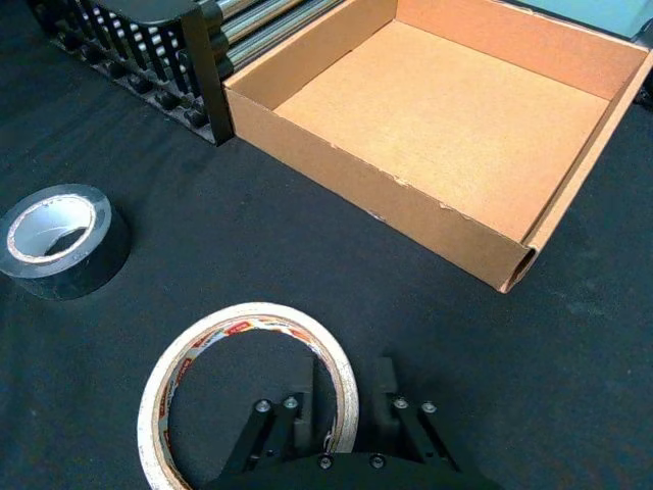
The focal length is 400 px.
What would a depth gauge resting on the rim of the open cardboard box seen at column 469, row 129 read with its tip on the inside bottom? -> approx. 0.038m
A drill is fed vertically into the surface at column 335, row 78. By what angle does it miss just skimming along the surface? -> approx. 90 degrees
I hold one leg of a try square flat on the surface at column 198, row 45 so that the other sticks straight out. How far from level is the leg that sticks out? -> approx. 4 degrees
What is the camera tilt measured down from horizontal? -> approx. 56 degrees
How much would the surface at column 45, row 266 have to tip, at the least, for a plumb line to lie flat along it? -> approx. 85 degrees
